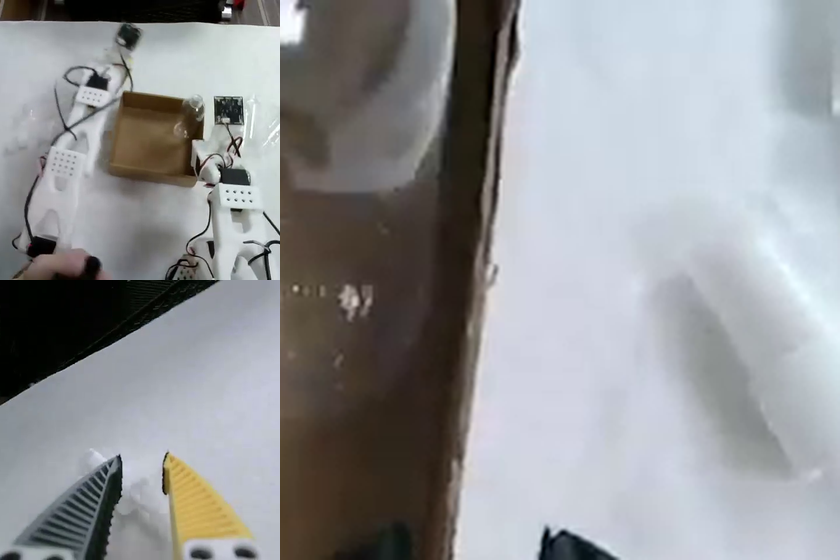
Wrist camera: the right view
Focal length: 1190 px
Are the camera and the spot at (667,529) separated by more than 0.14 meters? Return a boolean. true
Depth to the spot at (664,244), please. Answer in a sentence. The spot at (664,244) is at a depth of 0.206 meters.
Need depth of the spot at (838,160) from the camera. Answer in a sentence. The estimated depth of the spot at (838,160) from the camera is 0.212 meters.
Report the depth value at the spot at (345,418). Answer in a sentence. The depth of the spot at (345,418) is 0.192 meters.
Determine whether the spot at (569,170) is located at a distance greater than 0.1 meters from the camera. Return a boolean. true
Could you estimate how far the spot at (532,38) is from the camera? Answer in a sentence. The spot at (532,38) sits 0.218 meters from the camera.
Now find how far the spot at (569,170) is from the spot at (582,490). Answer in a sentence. Between the spot at (582,490) and the spot at (569,170), the distance is 0.056 meters.
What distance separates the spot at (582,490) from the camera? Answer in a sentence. The depth of the spot at (582,490) is 0.191 meters.
